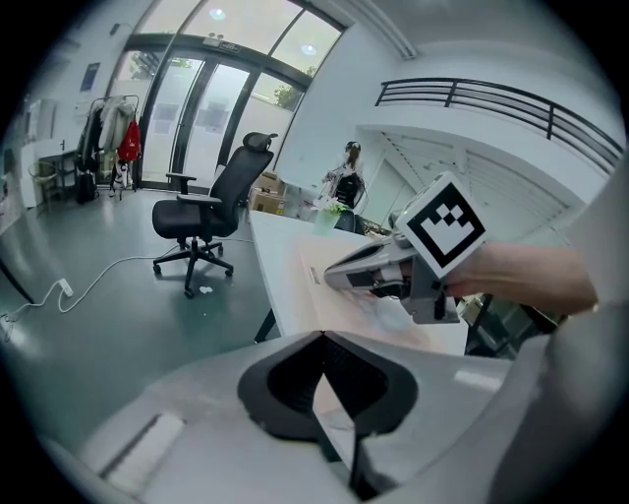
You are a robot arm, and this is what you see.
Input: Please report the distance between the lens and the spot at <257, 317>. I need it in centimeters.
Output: Around 94.2 cm.
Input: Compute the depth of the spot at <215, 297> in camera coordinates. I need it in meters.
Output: Approximately 0.904 m.
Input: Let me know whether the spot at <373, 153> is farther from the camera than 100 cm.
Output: yes
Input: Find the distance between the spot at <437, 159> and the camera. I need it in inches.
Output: Approximately 88.8 in.
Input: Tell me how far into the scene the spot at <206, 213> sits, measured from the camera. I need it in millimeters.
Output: The spot at <206, 213> sits about 681 mm away.
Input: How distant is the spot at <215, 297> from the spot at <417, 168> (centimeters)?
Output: roughly 513.2 cm
